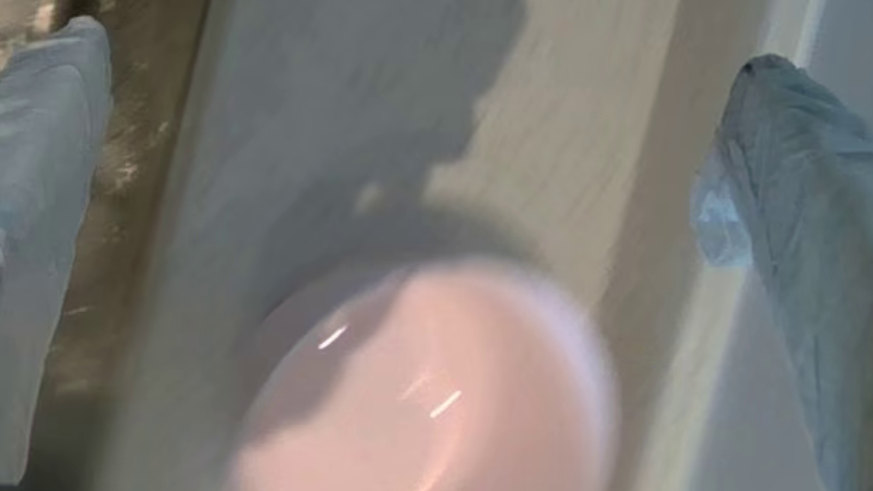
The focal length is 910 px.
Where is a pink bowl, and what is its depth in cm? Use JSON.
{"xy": [422, 423], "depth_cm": 31.5}
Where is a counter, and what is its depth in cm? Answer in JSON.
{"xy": [554, 37], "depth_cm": 31.7}
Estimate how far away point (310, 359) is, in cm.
29.7
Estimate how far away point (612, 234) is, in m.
0.328
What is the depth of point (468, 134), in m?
0.308
